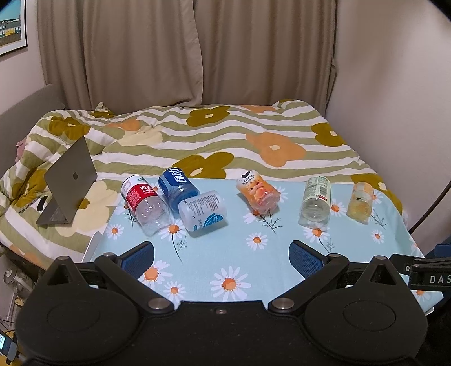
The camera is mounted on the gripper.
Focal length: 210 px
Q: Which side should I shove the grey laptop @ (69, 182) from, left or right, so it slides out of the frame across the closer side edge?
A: right
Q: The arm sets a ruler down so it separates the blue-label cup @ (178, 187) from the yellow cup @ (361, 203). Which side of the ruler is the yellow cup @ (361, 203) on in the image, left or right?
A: right
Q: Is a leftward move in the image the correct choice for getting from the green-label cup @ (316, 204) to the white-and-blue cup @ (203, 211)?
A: yes
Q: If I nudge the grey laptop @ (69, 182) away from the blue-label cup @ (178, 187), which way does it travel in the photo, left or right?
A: left
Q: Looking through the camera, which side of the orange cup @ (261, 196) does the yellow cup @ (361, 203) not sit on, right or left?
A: left
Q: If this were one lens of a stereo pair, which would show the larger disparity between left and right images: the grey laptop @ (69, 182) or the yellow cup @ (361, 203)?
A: the yellow cup
